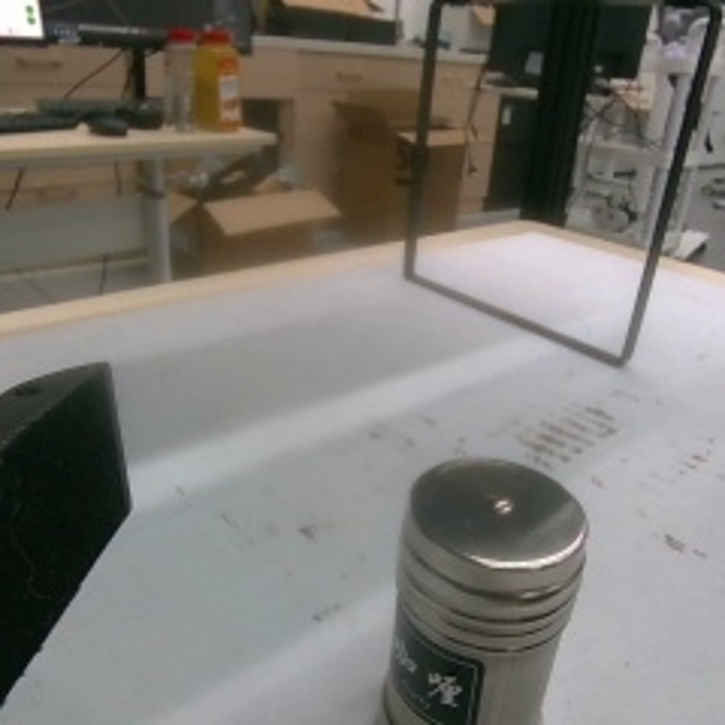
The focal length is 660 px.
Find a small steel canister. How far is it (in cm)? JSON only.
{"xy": [496, 521], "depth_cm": 14.1}
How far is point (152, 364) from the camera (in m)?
0.37
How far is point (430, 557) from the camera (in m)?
0.14
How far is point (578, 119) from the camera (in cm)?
153.8
